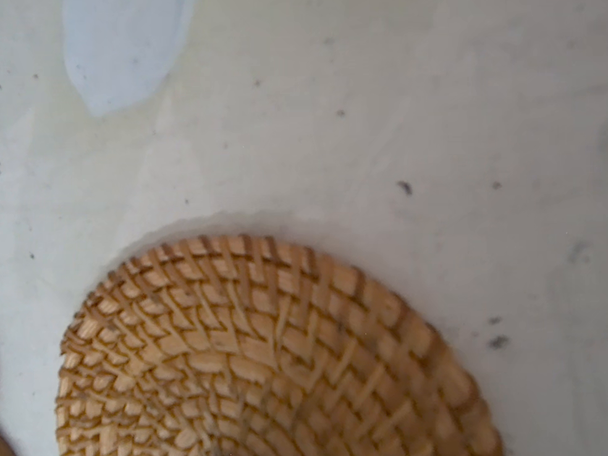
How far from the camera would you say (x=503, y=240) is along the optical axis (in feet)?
0.259

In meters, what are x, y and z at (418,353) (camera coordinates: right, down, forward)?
(0.020, 0.022, 0.080)

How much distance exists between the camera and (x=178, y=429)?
91 millimetres

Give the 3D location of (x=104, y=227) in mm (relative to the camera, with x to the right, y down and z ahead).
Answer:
(-50, 0, 96)

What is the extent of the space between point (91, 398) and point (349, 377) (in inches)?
2.61

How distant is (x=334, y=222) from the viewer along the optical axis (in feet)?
0.277

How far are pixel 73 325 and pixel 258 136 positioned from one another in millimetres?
66

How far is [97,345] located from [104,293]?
0.043ft

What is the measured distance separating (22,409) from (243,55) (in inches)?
4.41

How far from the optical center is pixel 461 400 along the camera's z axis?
79 mm

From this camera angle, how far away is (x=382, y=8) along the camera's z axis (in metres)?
0.080

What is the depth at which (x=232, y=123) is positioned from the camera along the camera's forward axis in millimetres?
87

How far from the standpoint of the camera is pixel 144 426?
93 millimetres

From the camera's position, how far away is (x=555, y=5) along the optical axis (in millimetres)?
75

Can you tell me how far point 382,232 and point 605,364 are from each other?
0.039 m

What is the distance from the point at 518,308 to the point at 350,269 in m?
0.028

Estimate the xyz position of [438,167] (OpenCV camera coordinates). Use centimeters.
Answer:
(2.2, -0.9, 8.0)

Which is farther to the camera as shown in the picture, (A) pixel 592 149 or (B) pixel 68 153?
(B) pixel 68 153

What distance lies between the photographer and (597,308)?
7.7 centimetres
